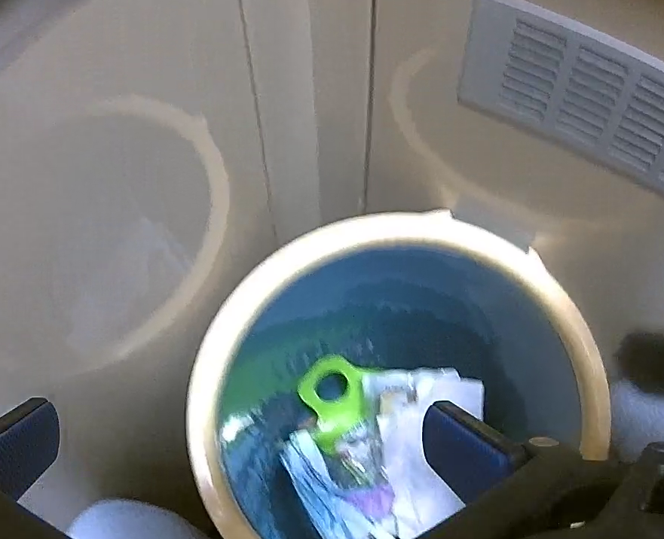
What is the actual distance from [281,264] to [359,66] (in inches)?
5.93

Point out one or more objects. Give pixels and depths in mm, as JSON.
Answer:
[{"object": "round trash bin", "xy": [589, 362], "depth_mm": 368}, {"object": "grey vent grille", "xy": [631, 114], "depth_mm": 287}]

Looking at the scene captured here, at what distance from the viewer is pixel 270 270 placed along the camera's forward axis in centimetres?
39.2

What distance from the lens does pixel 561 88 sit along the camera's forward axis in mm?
302

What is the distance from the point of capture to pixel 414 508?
48.9cm

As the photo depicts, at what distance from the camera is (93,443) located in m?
0.34

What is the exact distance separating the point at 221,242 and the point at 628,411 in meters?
0.33

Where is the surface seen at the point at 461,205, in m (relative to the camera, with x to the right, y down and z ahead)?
(0.103, -0.050, 0.434)

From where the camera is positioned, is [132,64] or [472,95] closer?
[132,64]

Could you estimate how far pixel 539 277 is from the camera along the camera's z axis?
40.3 centimetres

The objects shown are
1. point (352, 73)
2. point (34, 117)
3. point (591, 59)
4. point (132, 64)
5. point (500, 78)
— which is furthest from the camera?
point (352, 73)

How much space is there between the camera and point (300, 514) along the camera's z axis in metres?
0.51

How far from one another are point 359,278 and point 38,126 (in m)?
0.31

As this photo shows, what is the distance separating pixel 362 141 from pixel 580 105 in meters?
0.18

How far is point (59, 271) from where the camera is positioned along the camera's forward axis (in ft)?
0.79

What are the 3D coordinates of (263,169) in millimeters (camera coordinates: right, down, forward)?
(-49, -73, 400)

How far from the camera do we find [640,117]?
28.5 centimetres

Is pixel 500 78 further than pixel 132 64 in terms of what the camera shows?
Yes
